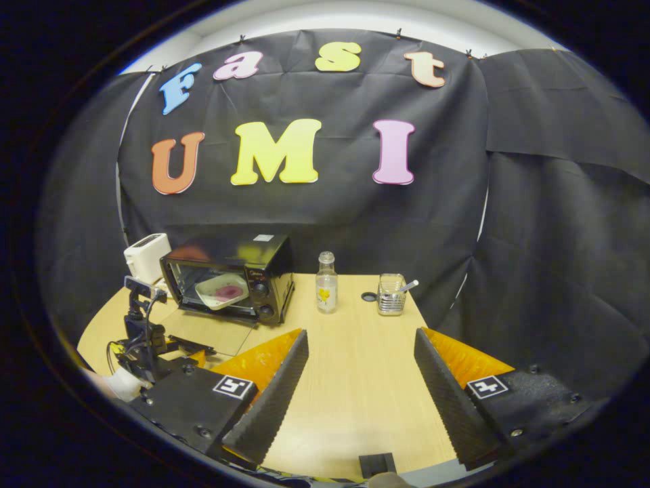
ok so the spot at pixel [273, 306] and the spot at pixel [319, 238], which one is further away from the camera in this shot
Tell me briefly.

Farther: the spot at pixel [319, 238]

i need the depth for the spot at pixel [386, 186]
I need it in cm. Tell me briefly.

Maybe 74.8 cm.

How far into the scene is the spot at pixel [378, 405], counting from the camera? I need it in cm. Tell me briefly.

27.5 cm from the camera.

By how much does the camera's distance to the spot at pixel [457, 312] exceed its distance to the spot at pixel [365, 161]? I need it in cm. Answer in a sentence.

That's about 17.9 cm.

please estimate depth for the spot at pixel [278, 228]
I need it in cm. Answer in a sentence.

I'd say 81.6 cm.

